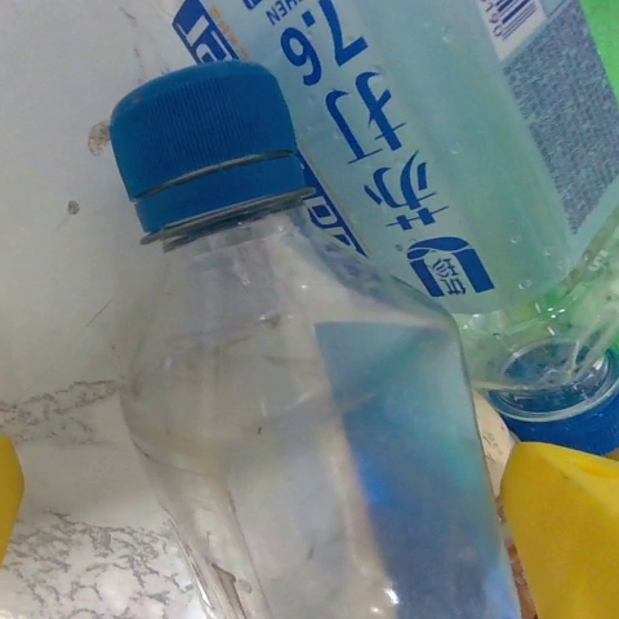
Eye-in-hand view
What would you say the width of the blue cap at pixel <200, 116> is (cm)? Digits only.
2.9
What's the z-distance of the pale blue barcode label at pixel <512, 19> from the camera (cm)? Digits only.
7.9
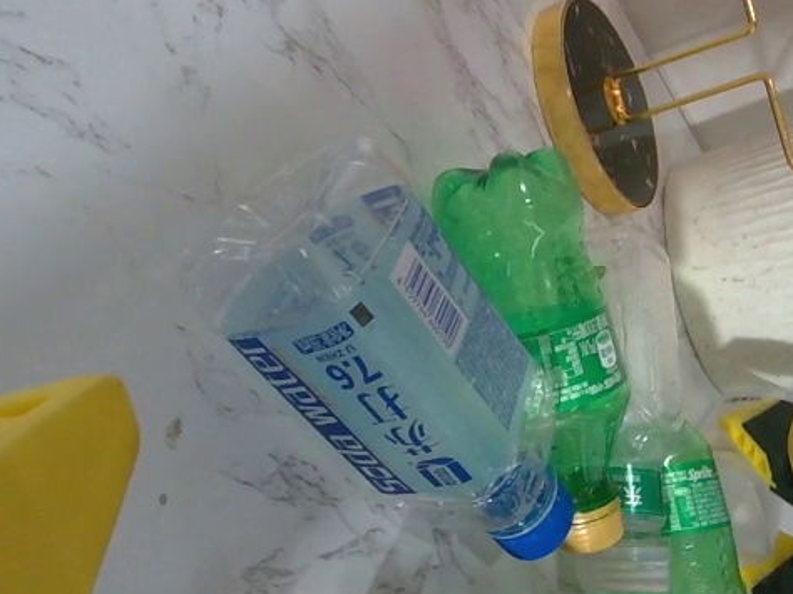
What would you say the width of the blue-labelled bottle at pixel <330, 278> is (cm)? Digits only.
6.3
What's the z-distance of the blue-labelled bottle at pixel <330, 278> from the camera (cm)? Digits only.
15.8
